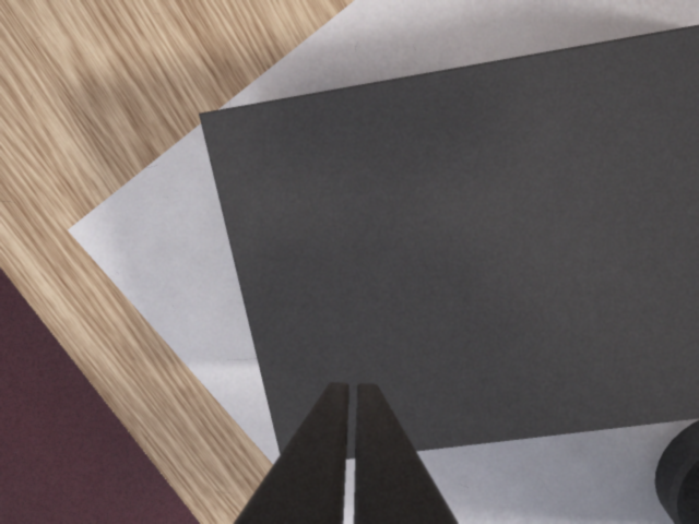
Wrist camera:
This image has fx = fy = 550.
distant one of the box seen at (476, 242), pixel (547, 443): pixel (547, 443)
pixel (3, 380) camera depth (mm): 1205
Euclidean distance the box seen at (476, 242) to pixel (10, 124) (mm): 252
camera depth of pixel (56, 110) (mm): 288
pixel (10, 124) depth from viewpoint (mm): 291
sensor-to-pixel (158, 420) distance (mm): 341
